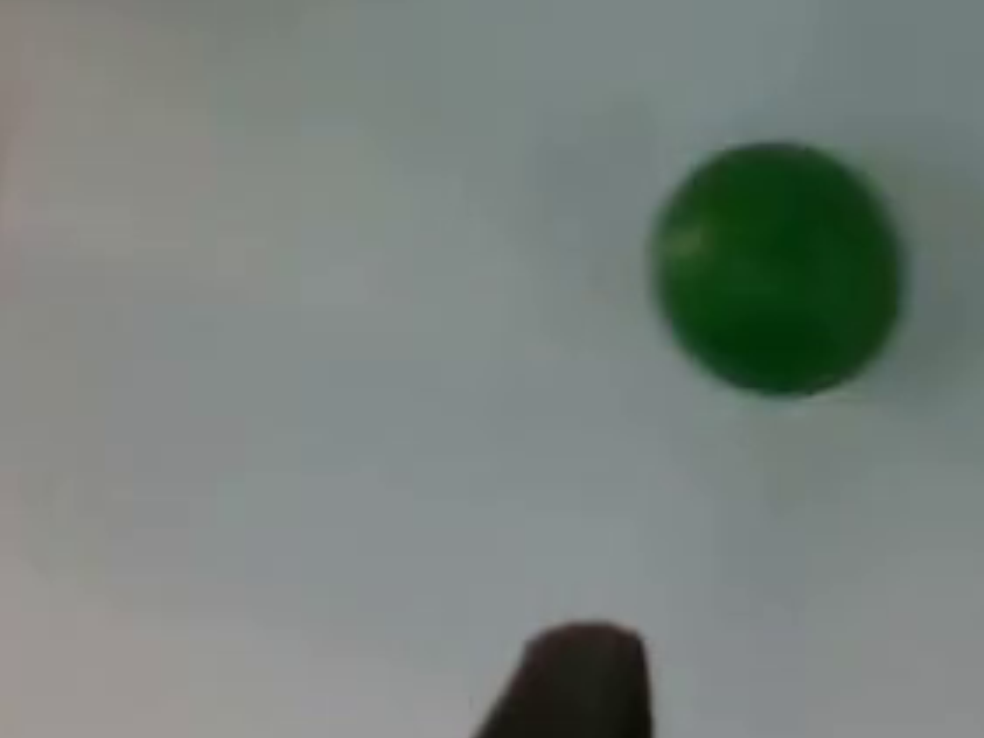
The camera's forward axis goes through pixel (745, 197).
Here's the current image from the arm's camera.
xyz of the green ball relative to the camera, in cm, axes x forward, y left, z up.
(34.5, -0.5, -1.0)

